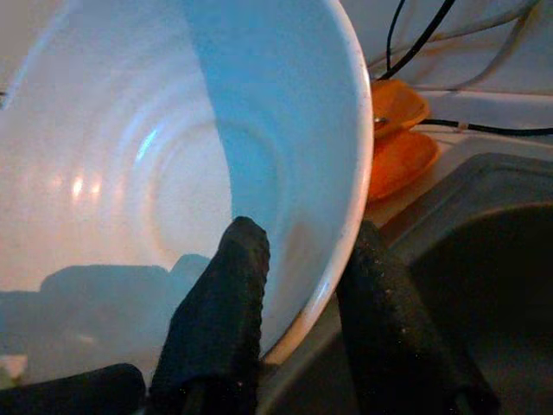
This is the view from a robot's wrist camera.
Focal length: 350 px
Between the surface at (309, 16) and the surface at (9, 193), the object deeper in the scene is the surface at (9, 193).
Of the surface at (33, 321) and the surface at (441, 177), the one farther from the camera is the surface at (441, 177).
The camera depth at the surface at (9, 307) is 14.7 cm.
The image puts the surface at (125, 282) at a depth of 15.8 cm.
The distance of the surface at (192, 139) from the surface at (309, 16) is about 8.7 cm.
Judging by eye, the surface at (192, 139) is 16.4 cm from the camera.
